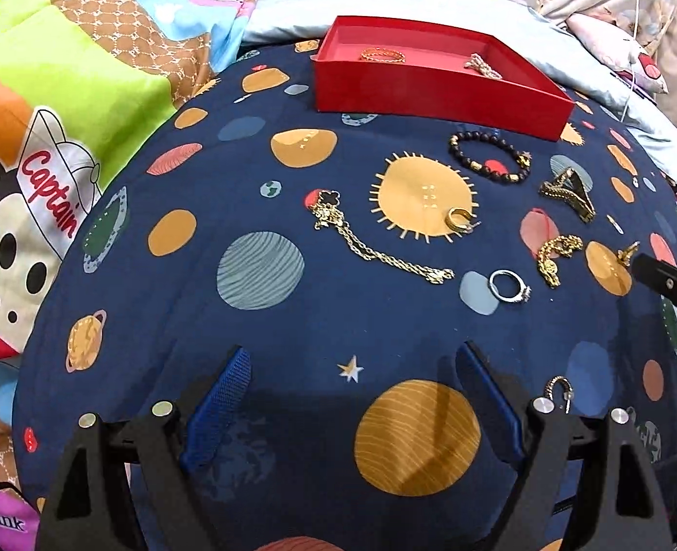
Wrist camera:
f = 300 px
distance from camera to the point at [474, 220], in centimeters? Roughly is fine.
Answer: 17
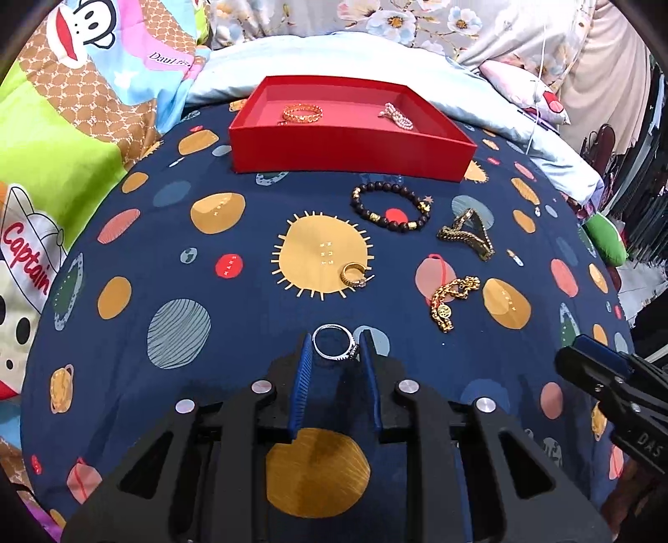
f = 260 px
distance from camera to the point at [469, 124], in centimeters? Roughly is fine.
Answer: 41
